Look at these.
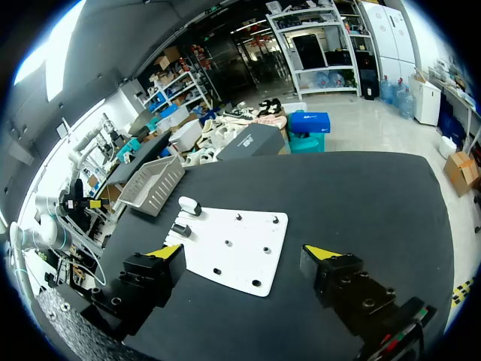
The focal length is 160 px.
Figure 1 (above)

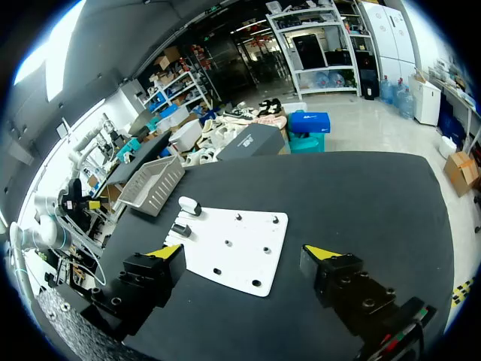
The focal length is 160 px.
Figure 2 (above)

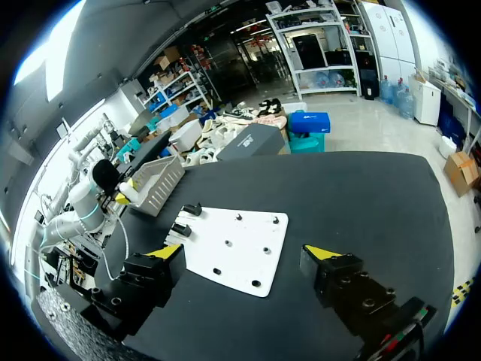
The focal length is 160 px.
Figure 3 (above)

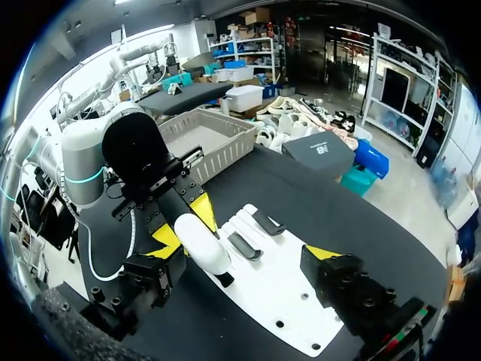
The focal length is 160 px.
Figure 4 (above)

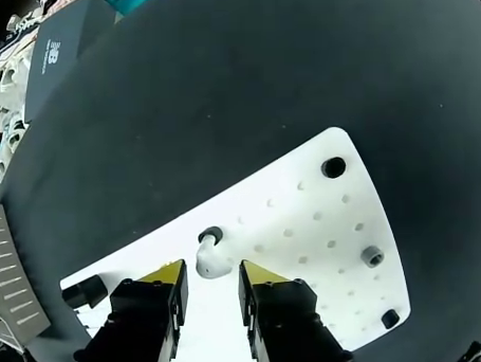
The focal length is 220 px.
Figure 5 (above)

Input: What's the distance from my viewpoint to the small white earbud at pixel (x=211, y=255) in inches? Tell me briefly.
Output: Roughly 3.7 inches.
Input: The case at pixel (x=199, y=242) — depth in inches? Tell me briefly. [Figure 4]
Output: Approximately 4.1 inches.
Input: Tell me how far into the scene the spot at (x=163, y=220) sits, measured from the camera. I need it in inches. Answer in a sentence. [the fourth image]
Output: The camera is 5.3 inches from the spot at (x=163, y=220).
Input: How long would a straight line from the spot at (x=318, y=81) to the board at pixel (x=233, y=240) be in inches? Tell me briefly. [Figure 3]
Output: Roughly 123.2 inches in a straight line.
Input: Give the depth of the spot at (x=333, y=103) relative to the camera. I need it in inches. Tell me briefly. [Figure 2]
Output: Roughly 78.5 inches from the viewpoint.
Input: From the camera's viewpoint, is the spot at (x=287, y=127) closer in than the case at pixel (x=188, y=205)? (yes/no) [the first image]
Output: no
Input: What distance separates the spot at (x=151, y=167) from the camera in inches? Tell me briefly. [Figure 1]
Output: Approximately 27.7 inches.
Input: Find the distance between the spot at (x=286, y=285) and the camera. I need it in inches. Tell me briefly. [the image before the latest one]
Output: Looks like 8.5 inches.
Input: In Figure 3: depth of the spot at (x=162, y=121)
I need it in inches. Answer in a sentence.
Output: It's roughly 95.6 inches from the lens.
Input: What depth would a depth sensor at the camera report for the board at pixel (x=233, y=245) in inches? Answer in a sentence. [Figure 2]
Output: The camera is 11.5 inches from the board at pixel (x=233, y=245).
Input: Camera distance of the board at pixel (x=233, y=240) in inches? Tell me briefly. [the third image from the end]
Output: Depth: 11.8 inches.
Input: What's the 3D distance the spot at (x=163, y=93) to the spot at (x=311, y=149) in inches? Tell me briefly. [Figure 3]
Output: approx 159.0 inches
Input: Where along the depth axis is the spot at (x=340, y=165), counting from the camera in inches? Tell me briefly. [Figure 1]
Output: 12.4 inches.
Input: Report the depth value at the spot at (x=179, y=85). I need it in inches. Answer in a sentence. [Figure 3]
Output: I'd estimate 124.3 inches.
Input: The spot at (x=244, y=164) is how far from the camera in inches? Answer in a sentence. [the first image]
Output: It's 18.3 inches away.
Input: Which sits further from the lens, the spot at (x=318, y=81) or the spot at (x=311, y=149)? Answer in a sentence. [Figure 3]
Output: The spot at (x=318, y=81), it's more distant.
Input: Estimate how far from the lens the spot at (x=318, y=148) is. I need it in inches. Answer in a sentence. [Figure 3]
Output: It's roughly 43.0 inches from the lens.
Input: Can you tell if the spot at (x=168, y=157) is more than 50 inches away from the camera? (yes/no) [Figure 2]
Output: no
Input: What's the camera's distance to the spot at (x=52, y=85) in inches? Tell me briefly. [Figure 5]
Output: 12.7 inches from the camera.
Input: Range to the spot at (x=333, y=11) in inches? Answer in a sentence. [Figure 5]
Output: I'd estimate 4.7 inches.
